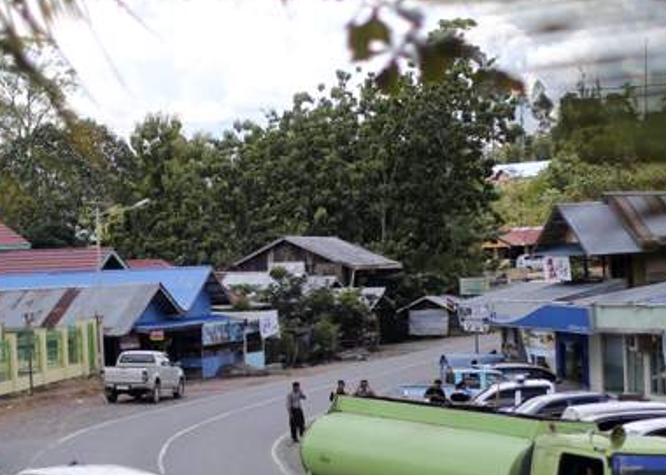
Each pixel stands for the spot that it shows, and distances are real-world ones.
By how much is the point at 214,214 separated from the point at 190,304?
2037 cm

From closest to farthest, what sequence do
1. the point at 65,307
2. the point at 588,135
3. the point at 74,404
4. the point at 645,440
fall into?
the point at 588,135
the point at 645,440
the point at 74,404
the point at 65,307

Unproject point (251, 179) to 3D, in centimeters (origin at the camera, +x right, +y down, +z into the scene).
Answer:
(-416, -295, 6711)

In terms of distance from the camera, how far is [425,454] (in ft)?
50.8

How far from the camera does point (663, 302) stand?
158 inches

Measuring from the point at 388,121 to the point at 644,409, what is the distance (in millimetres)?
30597

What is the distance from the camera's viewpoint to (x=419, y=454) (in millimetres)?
15548

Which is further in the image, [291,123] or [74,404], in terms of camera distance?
[291,123]

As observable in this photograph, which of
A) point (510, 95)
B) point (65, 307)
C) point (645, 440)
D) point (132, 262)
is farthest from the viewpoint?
point (132, 262)

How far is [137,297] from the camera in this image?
1874 inches

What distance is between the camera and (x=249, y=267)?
67.5 m

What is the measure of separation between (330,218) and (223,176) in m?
6.08

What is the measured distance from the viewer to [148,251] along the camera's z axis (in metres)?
71.8

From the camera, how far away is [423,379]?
1713 inches

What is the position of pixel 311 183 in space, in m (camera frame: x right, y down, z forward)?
(-1.09, -2.72, 65.70)

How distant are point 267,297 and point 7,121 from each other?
52.5 m

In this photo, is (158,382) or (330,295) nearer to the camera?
(158,382)

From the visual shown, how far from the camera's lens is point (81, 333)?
45.7 m

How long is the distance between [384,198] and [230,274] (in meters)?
9.34

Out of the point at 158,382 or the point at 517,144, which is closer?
the point at 517,144

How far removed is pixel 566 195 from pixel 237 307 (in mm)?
54704

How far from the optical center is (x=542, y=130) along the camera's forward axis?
4.38 feet

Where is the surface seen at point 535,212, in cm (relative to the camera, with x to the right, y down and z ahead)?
(70, -9, 451)
